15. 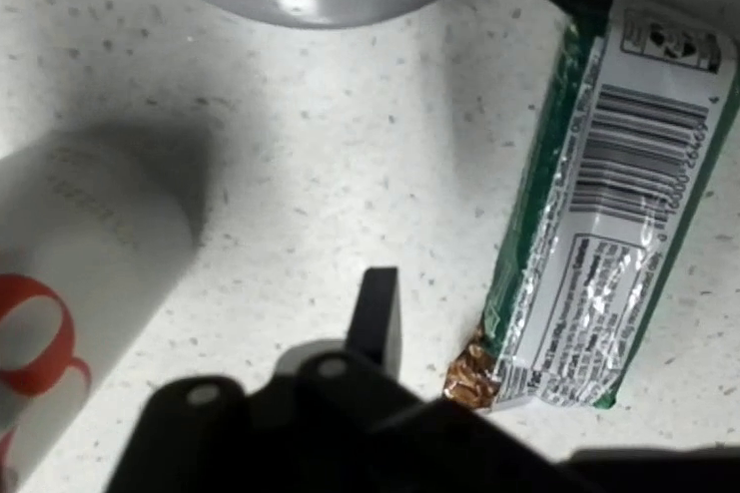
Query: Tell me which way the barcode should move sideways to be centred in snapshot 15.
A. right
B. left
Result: B
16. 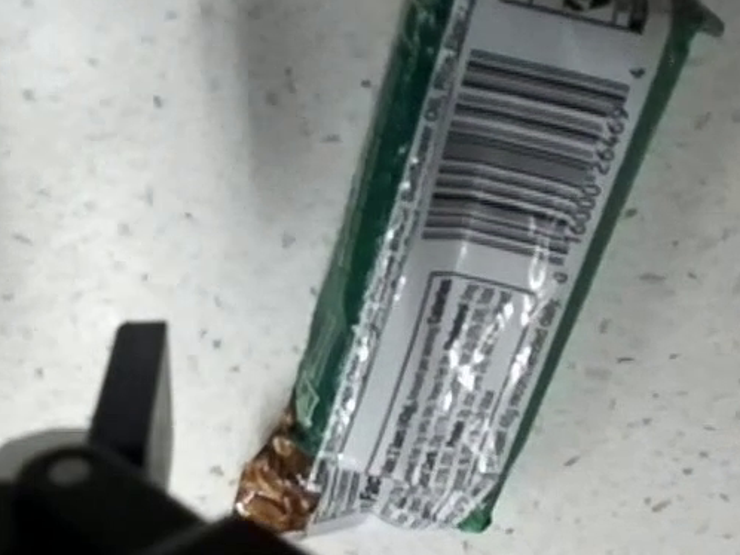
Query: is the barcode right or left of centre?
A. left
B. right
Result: B
